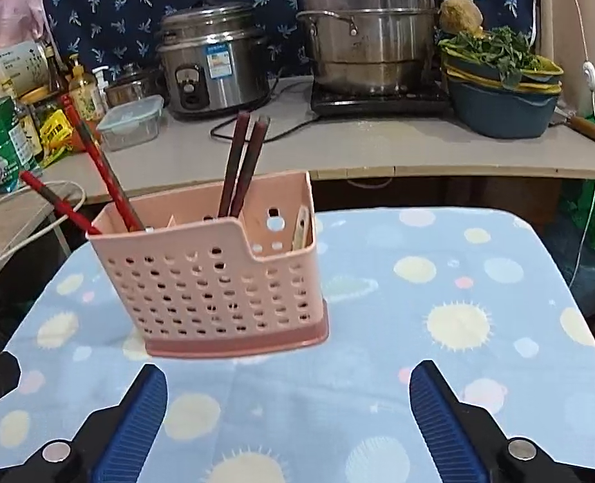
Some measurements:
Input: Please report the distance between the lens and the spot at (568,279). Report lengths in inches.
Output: 32.7 inches
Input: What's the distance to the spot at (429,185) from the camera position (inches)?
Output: 26.8 inches
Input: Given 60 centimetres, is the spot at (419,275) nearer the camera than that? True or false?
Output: True
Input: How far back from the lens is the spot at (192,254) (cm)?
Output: 30.3 centimetres
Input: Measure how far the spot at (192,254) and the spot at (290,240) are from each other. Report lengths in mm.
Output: 97 millimetres
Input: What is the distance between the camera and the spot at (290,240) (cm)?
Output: 36.3 centimetres
